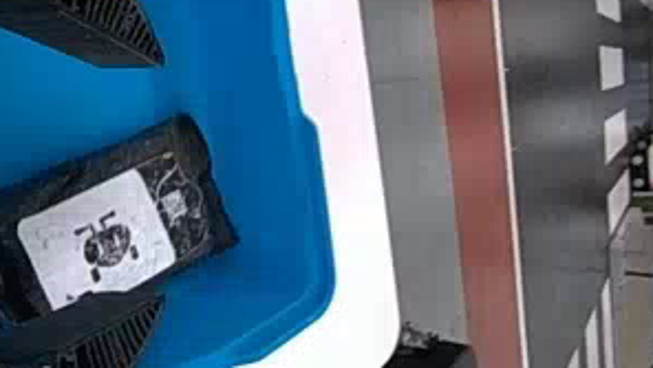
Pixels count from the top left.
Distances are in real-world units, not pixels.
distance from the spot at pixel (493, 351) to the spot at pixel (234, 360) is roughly 3.09 m
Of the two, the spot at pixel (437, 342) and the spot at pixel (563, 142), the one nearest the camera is the spot at pixel (437, 342).
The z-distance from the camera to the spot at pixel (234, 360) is 0.25 m.
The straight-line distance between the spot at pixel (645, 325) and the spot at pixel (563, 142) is 5.40 m.
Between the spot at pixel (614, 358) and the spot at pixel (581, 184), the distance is 2.52 m.
